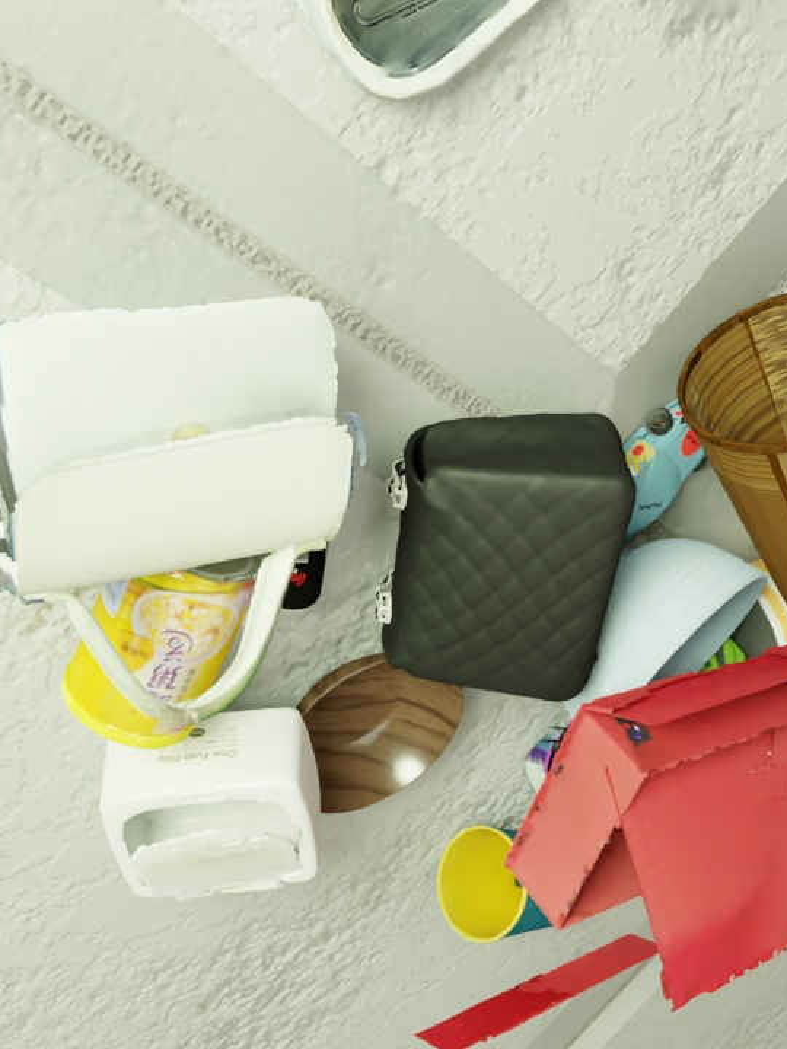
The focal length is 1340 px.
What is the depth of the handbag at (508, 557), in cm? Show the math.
Endpoints: (508, 415), (508, 694)
True span: about 15.2 cm
Span in the image = 694 - 415 = 279 px
Depth = focal length * true span / span in the image = 1340 * 15.2 / 279 = 73.0 cm
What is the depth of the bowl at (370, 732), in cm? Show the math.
Endpoints: (297, 705), (464, 705)
True span: about 9.8 cm
Span in the image = 464 - 297 = 167 px
Depth = focal length * true span / span in the image = 1340 * 9.8 / 167 = 78.6 cm
